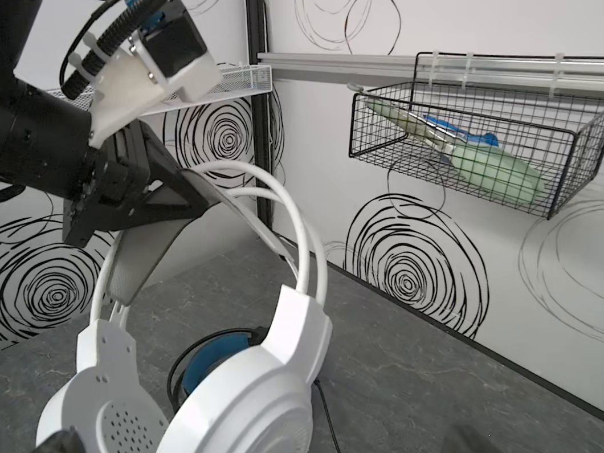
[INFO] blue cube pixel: Not in frame
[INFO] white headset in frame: Yes
